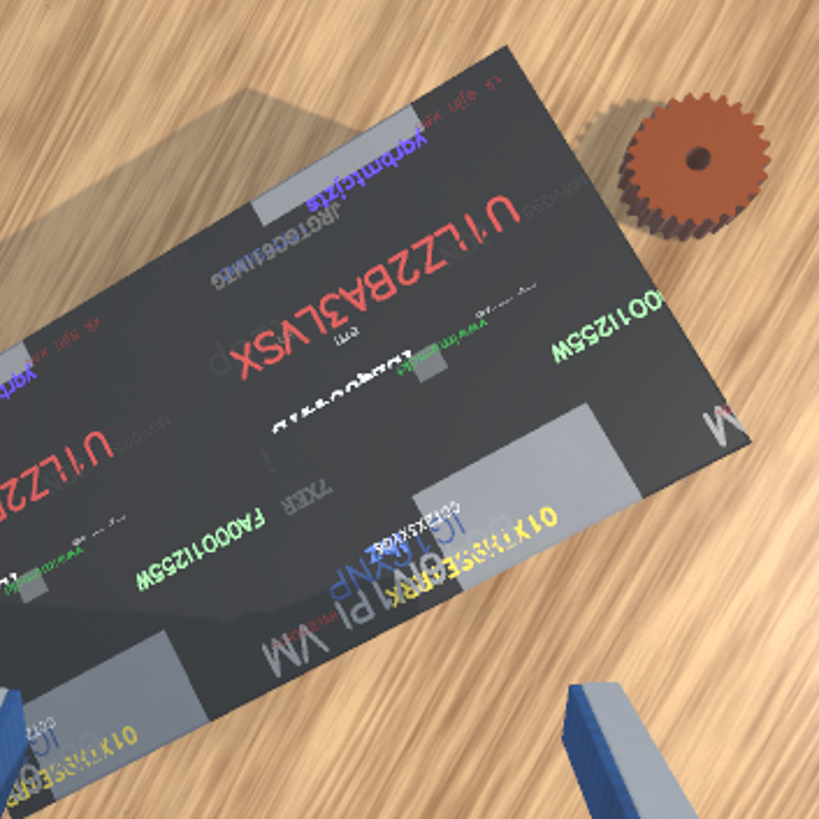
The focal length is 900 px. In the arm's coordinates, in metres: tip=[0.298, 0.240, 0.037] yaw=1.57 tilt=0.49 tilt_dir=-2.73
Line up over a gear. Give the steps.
Gear: at (704, 147)
Going straight down, the gripper lands at: (344, 647)
Gap right in the picture ~ 0.089 m
Gap up in the picture ~ 0.123 m
Picture right, in the arm's axes = (cos(yaw), sin(yaw)) = (cos(1.57), sin(1.57)) = (0.001, 1.000)
Picture up, in the arm's axes = (-sin(yaw), cos(yaw)) = (-1.000, 0.001)
Move = gap right * picture right + gap up * picture up = 0.089 * (0.001, 1.000) + 0.123 * (-1.000, 0.001) = (-0.123, 0.089) m
New position = tip + move = (0.298, 0.240) + (-0.123, 0.089) = (0.175, 0.329) m
Distance to move = sqrt((-0.123)**2 + 0.089**2) = 0.152 m
Lined up already (within 0.02 m)? 0.152 >= 0.02, so no
